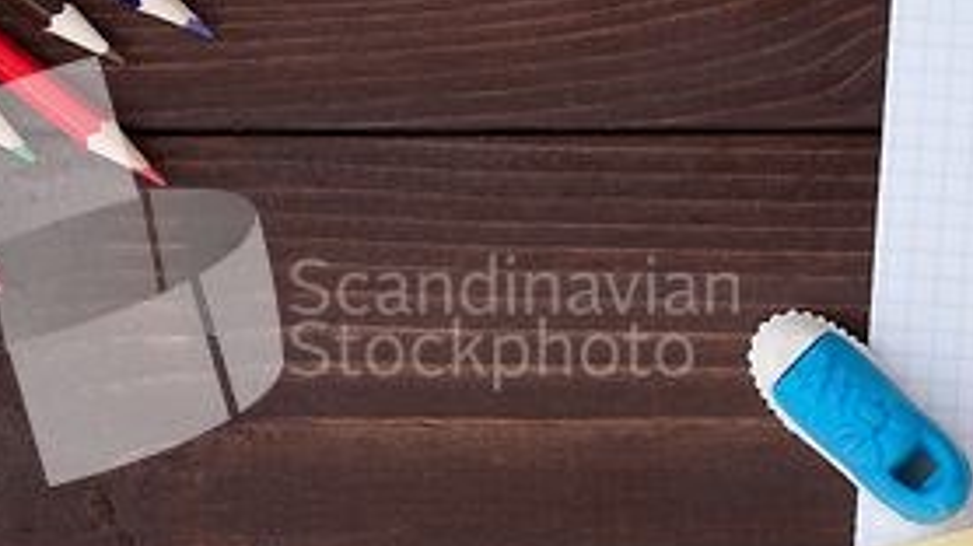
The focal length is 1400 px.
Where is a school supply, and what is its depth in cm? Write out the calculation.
Location: (859, 418)
Edges: (761, 327), (957, 512)
Size in pixels = √((957 - 761)² + (512 - 327)²) = 270 px
Real size ≈ 5.1 cm
Distance = focal length · real size / size in pixels = 1400 · 5.1 / 270 = 26.4 cm
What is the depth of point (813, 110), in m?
0.277
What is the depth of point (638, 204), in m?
0.278
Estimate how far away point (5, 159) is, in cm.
28.1
